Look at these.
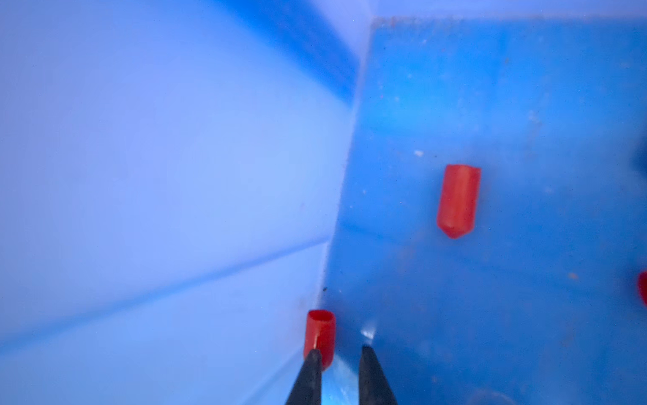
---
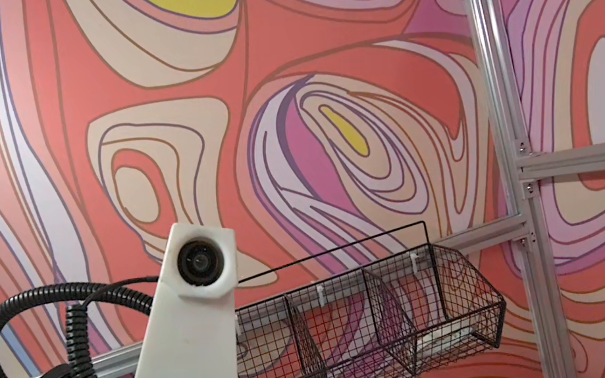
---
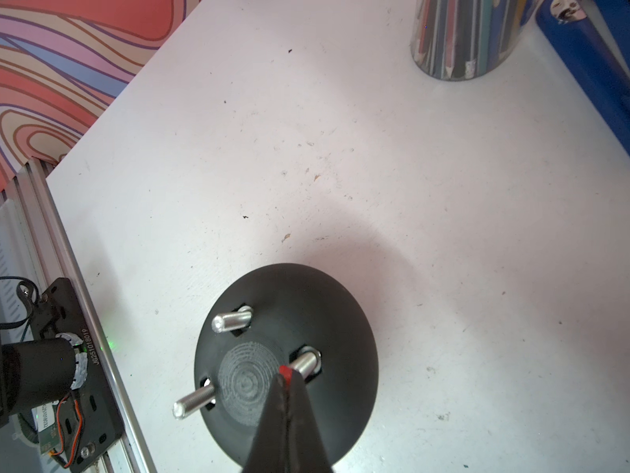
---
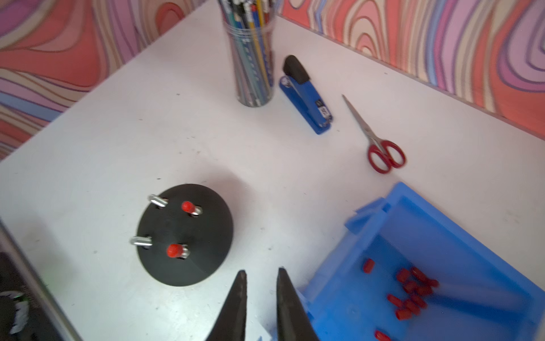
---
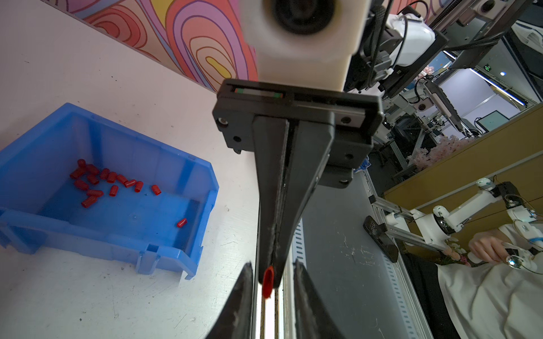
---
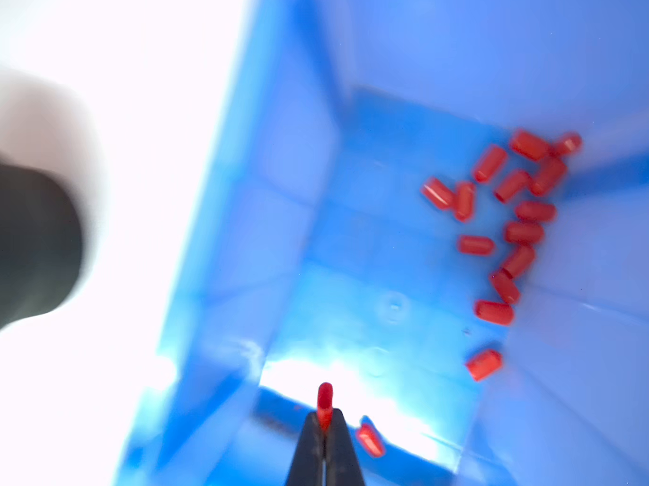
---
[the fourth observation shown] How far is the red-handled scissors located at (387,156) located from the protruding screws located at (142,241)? 0.402 metres
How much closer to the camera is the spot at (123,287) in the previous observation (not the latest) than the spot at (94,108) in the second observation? 0.322 metres
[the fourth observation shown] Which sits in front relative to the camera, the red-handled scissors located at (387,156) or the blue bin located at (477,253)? the blue bin
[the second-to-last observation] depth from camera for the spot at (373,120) 0.120 metres
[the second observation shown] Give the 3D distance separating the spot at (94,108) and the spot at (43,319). 0.274 metres
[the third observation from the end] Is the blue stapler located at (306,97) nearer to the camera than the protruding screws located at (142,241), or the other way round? the protruding screws
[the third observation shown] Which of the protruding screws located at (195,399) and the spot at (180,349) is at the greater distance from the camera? the spot at (180,349)
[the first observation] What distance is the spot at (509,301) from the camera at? 0.084 metres
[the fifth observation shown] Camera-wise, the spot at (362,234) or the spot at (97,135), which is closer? the spot at (97,135)
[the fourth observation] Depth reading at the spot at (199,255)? 0.217 metres
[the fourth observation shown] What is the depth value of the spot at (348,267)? 0.199 metres
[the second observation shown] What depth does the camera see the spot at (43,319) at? 0.568 metres
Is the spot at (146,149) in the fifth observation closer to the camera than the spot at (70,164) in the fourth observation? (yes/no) yes
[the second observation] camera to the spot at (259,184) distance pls 0.644 metres
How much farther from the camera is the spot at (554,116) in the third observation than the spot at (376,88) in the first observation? 0.137 metres
